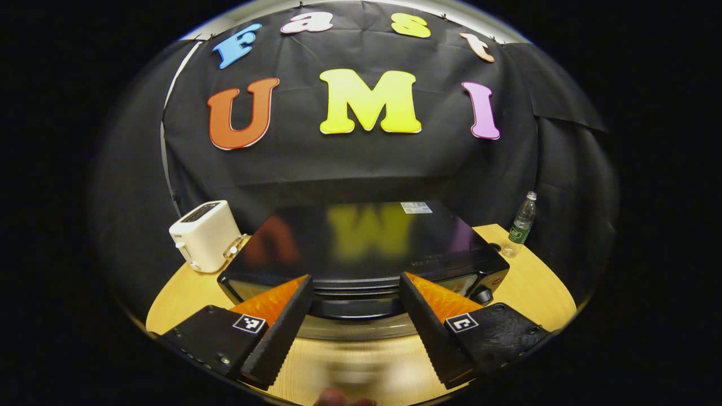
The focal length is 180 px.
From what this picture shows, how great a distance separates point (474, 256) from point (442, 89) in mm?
703

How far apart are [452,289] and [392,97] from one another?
659mm

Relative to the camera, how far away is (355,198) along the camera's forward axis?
0.632 m

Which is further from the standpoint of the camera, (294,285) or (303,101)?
(303,101)

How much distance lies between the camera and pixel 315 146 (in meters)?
0.565

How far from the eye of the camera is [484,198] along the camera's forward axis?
677 mm

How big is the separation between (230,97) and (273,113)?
23.2 centimetres

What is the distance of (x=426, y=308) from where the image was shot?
88 millimetres

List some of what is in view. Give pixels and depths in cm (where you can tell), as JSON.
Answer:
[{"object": "plastic bottle", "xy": [521, 226]}, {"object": "black electric oven", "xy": [361, 243], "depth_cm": 21.0}, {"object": "white toaster", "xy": [206, 243]}]

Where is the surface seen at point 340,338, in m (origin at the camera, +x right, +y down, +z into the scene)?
(-0.028, 0.217, 0.194)

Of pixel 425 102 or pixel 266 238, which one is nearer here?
pixel 266 238

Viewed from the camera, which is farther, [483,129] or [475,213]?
[475,213]

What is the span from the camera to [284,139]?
0.541 meters

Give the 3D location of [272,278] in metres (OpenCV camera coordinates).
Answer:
(-0.086, 0.080, 0.149)

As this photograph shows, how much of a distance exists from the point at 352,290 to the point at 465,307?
0.097 meters

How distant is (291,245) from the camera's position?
20.5 cm

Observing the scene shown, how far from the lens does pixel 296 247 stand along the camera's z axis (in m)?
0.203

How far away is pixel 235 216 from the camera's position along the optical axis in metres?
0.598
